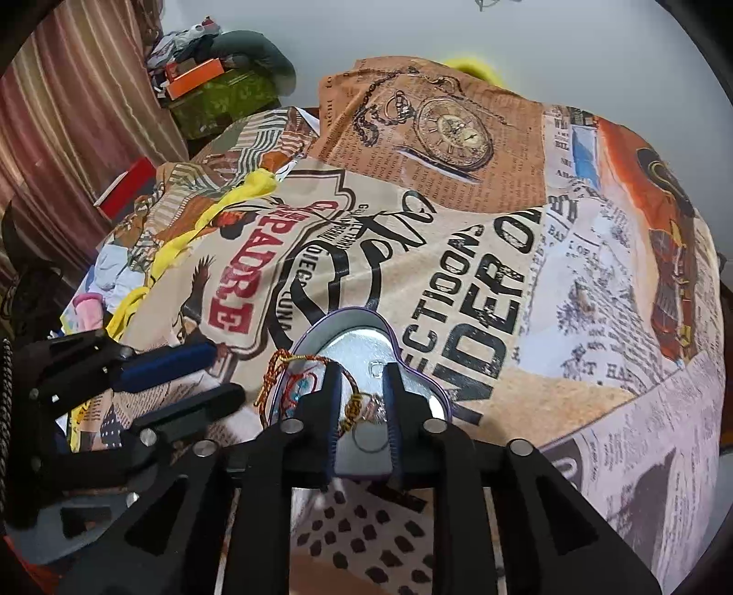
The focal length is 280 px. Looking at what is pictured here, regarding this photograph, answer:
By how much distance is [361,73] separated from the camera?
0.350m

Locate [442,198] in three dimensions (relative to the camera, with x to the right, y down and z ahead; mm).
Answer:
(110, -134, 336)

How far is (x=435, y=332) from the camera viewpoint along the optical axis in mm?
181

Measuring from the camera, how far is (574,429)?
0.111 meters

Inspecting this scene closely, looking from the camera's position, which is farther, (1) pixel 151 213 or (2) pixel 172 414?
(1) pixel 151 213

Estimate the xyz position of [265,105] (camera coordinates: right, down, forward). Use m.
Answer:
(-0.512, -1.101, 1.237)

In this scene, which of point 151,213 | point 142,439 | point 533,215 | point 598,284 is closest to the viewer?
point 142,439

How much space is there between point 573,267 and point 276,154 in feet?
2.513

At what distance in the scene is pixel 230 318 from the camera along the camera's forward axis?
0.214 metres

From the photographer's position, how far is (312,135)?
2.355 ft

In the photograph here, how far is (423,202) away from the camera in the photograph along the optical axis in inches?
13.12

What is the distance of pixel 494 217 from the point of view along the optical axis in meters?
0.216

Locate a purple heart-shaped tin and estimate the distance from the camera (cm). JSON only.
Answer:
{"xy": [367, 339], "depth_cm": 17.2}

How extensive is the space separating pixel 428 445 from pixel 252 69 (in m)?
1.653

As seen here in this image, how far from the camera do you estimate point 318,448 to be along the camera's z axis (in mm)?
73

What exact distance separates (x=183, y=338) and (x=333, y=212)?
8.53 inches

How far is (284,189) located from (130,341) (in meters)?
0.292

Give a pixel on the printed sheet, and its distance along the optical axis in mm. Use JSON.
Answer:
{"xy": [504, 256], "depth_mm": 200}

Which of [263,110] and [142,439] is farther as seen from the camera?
[263,110]
